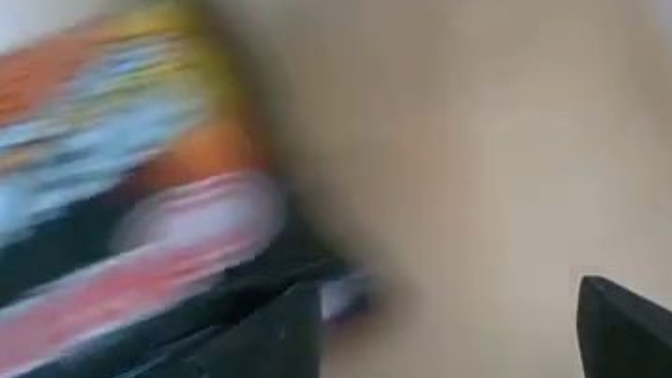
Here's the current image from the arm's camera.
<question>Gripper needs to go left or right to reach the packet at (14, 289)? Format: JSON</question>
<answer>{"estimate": "left"}</answer>
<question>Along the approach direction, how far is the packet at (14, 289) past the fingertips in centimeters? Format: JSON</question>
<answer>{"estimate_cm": 1.0}</answer>
